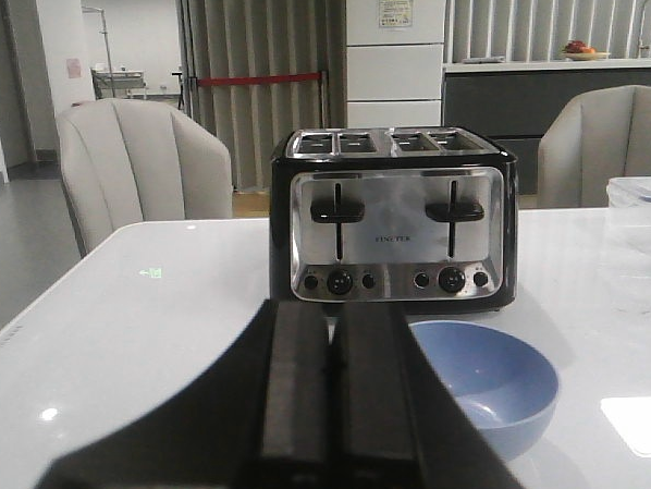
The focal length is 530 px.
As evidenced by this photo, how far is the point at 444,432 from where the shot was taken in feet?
0.251

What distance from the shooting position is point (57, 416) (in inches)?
17.27

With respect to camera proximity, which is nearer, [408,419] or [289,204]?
[408,419]

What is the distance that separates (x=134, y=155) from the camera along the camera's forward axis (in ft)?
4.965

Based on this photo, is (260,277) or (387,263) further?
(260,277)

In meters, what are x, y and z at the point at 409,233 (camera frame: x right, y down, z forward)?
(0.086, -0.011, 0.543)

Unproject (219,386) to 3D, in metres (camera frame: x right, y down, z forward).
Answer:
(-0.016, 0.022, 0.084)

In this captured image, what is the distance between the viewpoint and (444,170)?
1.706 ft

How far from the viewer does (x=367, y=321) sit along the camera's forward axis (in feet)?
0.351

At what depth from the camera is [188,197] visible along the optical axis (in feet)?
5.356

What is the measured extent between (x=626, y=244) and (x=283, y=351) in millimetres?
809

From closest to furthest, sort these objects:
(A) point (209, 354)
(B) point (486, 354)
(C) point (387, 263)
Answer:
1. (B) point (486, 354)
2. (A) point (209, 354)
3. (C) point (387, 263)

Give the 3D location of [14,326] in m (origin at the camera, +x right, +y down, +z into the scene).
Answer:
(-0.331, 0.086, 0.584)

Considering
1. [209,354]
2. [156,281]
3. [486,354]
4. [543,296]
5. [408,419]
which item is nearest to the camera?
[408,419]

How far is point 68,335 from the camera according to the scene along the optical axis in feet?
1.842

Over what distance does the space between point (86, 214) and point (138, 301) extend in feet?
2.577

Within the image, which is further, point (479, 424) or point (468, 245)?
point (468, 245)

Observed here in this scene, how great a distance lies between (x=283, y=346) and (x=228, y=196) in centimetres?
158.6

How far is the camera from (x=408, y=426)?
0.254 ft

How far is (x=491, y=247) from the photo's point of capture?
544 mm

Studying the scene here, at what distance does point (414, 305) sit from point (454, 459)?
49.1 centimetres

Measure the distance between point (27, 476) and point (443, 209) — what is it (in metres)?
0.401

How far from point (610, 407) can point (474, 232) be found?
0.635 feet
